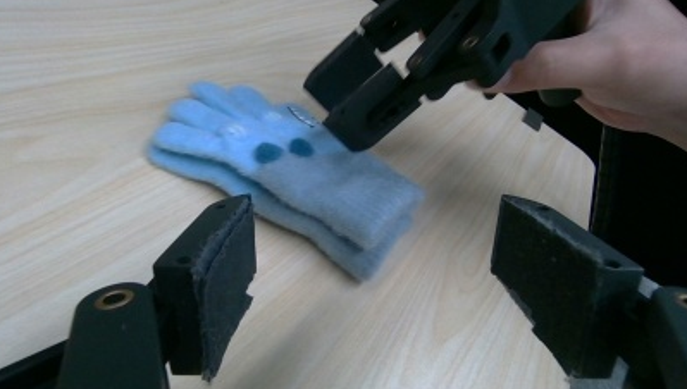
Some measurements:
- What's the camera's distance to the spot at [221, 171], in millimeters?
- It's roughly 176 millimeters from the lens.
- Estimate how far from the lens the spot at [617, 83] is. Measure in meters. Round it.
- Roughly 0.17 meters from the viewpoint.
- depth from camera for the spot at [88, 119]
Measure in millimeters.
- 178 millimeters or so.
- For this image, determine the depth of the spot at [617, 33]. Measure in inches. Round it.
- It's 7 inches away.
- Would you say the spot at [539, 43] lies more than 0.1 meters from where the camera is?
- yes
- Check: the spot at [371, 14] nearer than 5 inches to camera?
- no
